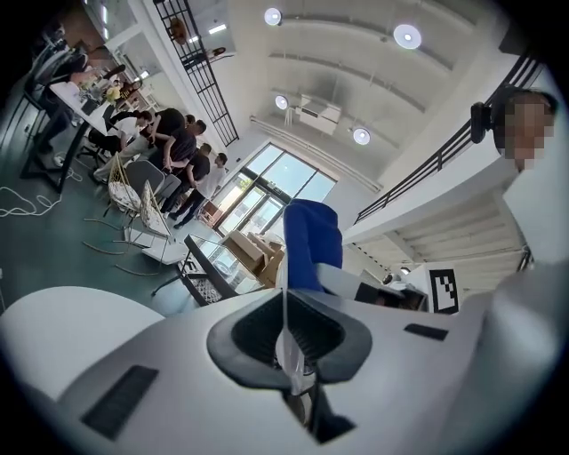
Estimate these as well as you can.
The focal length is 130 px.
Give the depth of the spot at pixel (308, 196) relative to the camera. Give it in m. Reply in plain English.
Somewhere near 4.79 m.
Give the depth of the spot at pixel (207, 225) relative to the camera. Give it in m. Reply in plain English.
Somewhere near 4.48 m.
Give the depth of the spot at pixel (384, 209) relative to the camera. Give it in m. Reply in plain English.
Somewhere near 2.09 m.
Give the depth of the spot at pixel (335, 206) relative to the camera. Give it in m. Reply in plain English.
Somewhere near 4.36 m.
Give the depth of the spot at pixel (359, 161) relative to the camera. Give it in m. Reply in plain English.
Somewhere near 4.36 m.
